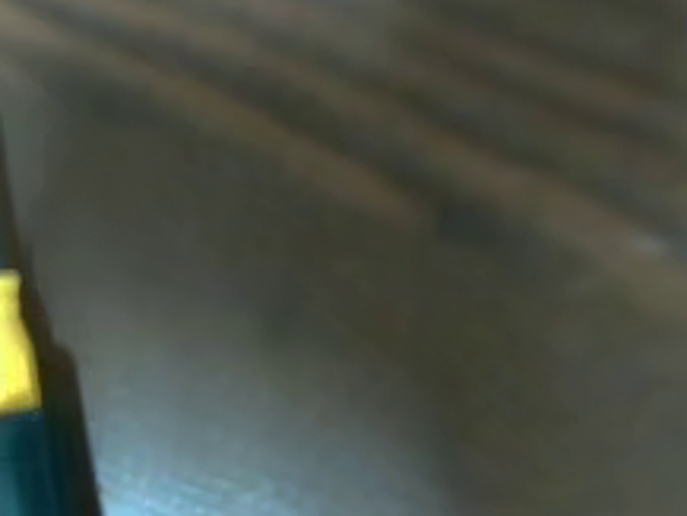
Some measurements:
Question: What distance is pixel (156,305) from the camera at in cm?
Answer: 18.2 centimetres

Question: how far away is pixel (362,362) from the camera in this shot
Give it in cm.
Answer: 18.5 centimetres

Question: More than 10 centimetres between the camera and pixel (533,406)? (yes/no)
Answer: Yes

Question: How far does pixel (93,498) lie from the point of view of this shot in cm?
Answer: 17.9 centimetres

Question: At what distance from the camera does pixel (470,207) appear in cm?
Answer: 18.8 centimetres

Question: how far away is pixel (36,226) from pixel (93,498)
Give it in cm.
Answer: 5.0 centimetres

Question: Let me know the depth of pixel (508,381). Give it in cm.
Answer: 18.6 centimetres

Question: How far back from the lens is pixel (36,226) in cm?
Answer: 18.2 centimetres

